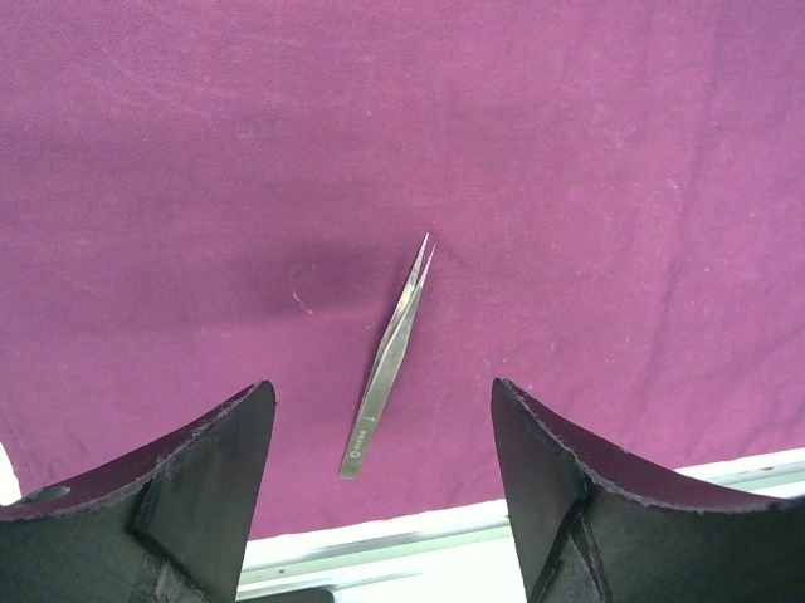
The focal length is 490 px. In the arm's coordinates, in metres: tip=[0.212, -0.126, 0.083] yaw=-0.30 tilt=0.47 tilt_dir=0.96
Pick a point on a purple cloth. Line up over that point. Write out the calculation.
Purple cloth: pixel (230, 172)
Spot straight below the gripper: (364, 300)
Offset right in the image ≈ -0.049 m
Offset up in the image ≈ 0.054 m
Image right, in the arm's axes = (cos(yaw), sin(yaw)) = (cos(-0.30), sin(-0.30)) = (0.955, -0.296)
Image up, in the arm's axes = (-sin(yaw), cos(yaw)) = (0.296, 0.955)
Move = offset right · image right + offset up · image up = -0.049 · (0.955, -0.296) + 0.054 · (0.296, 0.955) = (-0.031, 0.066) m
Target = tip + move = (0.212, -0.126) + (-0.031, 0.066) = (0.181, -0.060) m
Distance to move = √((-0.031)² + 0.066²) = 0.073 m
Lined up already (within 0.02 m)? 0.073 ≥ 0.02, so no
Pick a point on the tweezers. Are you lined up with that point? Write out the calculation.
Tweezers: pixel (398, 332)
Spot straight below the gripper: (364, 300)
Offset right in the image ≈ 0.014 m
Offset up in the image ≈ -0.015 m
Image right, in the arm's axes = (cos(yaw), sin(yaw)) = (cos(-0.30), sin(-0.30)) = (0.955, -0.296)
Image up, in the arm's axes = (-sin(yaw), cos(yaw)) = (0.296, 0.955)
Move = offset right · image right + offset up · image up = 0.014 · (0.955, -0.296) + (-0.015) · (0.296, 0.955) = (0.009, -0.018) m
Target = tip + move = (0.212, -0.126) + (0.009, -0.018) = (0.221, -0.144) m
Distance to move = √(0.009² + (-0.018)²) = 0.02012 m
Lined up (within 0.02 m)? 0.02012 ≥ 0.02, so no
